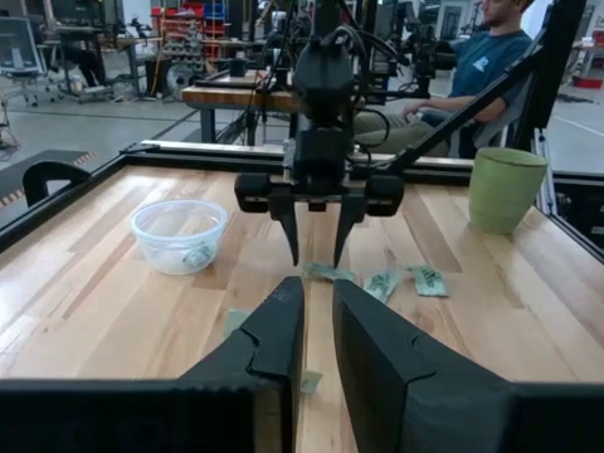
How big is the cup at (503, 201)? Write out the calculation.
Real size ~ 11.8 cm
Edges: (499, 232), (512, 150)
Size in the image = sqrt((512 - 499)**2 + (232 - 150)**2) = 83 px
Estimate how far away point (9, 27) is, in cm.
384.6
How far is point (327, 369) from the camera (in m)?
0.33
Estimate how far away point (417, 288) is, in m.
0.43
